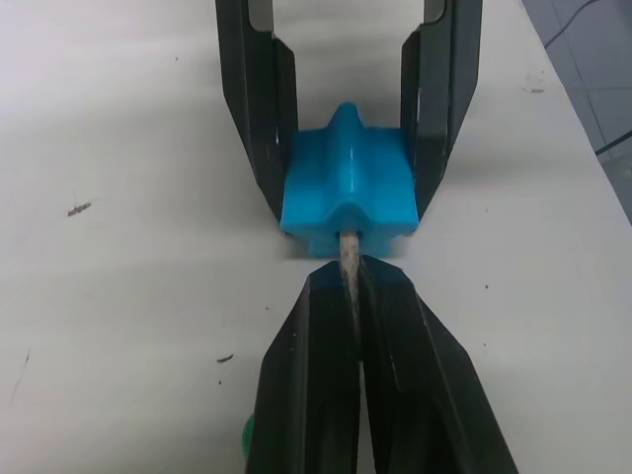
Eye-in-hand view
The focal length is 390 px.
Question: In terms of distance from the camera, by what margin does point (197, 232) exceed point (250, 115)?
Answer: around 0.9 inches

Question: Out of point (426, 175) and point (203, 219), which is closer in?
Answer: point (426, 175)

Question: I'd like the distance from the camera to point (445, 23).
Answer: around 3.3 inches

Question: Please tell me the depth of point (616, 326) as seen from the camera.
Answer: around 4.0 inches

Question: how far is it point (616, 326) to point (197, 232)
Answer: around 4.7 inches

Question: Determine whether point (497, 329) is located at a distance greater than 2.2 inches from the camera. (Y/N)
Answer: Y

